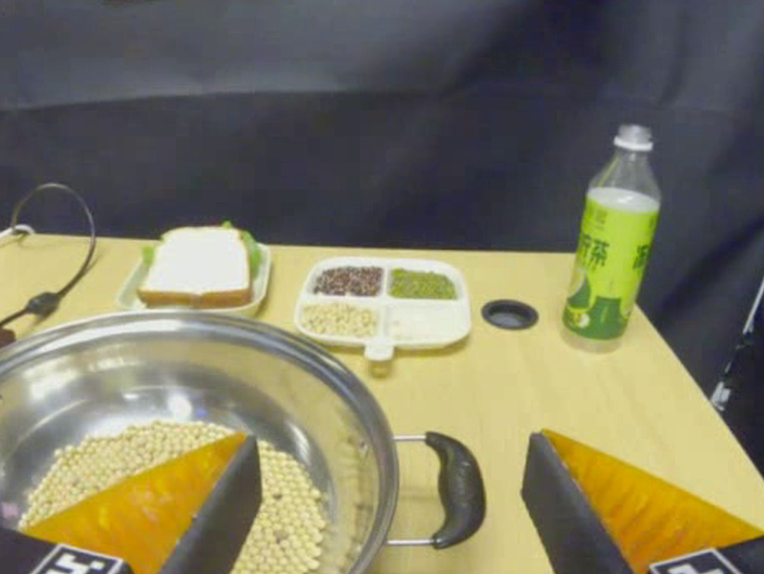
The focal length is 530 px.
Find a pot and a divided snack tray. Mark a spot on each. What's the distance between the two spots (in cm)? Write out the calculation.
Pot: pixel (104, 374), depth: about 31.3 cm
Divided snack tray: pixel (390, 321), depth: about 47.5 cm
Gap across the image: about 19.7 cm
Depth gap = 47.5 - 31.3 = 16.2 cm
Straight-line distance = sqrt(gap across the image^2 + depth gap^2) = sqrt(19.7^2 + 16.2^2) = 25.5 cm
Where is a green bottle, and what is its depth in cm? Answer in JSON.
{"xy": [623, 201], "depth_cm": 39.1}
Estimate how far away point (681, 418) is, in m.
0.35
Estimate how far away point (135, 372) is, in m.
0.33
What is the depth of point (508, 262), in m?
0.63
